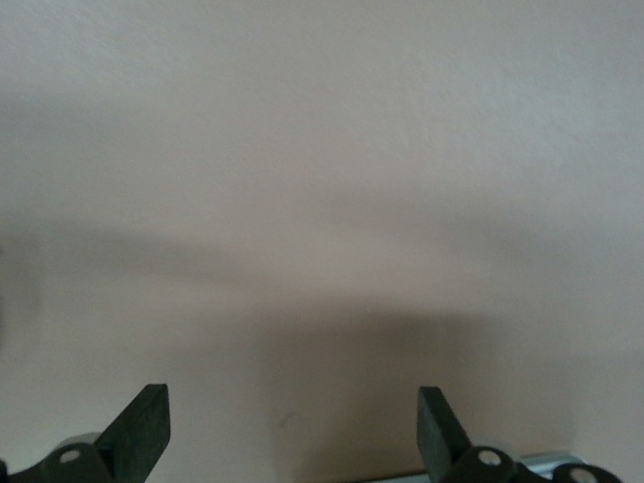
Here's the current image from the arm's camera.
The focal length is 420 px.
Operator: What depth does the camera see the surface at 225,12 at?
Robot: 26.4 centimeters
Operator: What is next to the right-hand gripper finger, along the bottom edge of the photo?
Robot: A thin, pale bluish strip is next to the right-hand gripper finger.
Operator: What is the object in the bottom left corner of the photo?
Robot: It is one of the gripper's fingers.
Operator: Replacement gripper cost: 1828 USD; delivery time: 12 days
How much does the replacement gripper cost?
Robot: 1828 USD
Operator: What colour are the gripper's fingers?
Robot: The gripper's fingers are black.
